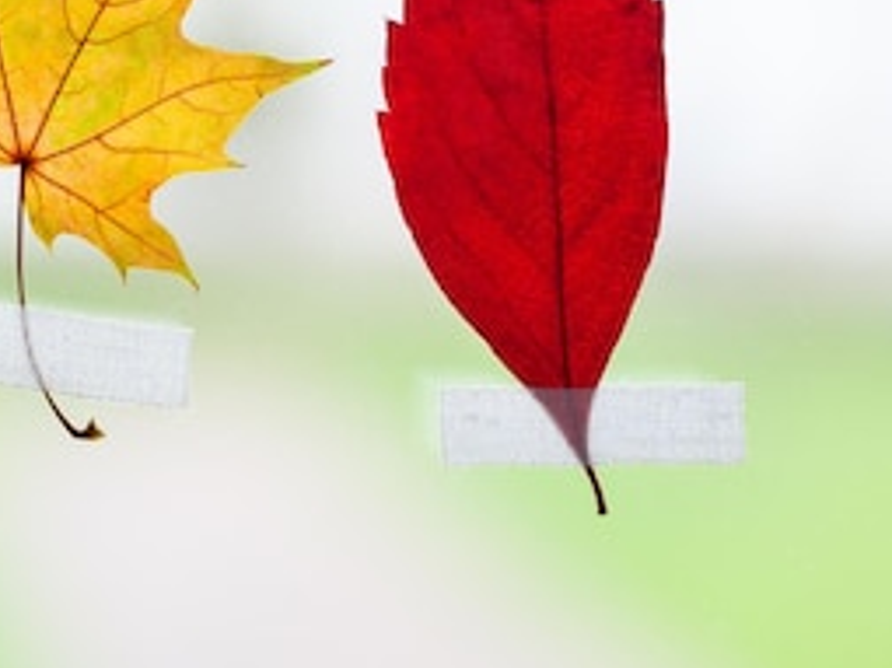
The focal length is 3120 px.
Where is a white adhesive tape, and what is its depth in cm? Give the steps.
Pixel: (610, 424)
Endpoints: (439, 428), (739, 424)
Size in pixels = sqrt((739 - 439)**2 + (428 - 424)**2) = 300 px
Actual size ~ 4.7 cm
Depth = focal length * actual size / size in pixels = 3120 * 4.7 / 300 = 48.9 cm
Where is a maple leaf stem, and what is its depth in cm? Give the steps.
Pixel: (22, 309)
Endpoints: (22, 162), (68, 431)
Size in pixels = sqrt((68 - 22)**2 + (431 - 162)**2) = 273 px
Actual size ~ 4.4 cm
Depth = focal length * actual size / size in pixels = 3120 * 4.4 / 273 = 50.3 cm
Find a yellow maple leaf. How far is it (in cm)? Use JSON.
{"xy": [64, 26], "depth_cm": 48.9}
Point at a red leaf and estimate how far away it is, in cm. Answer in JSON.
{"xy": [533, 106], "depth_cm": 48.3}
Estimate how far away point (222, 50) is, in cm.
49.0
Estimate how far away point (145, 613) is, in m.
0.501
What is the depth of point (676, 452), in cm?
48.7
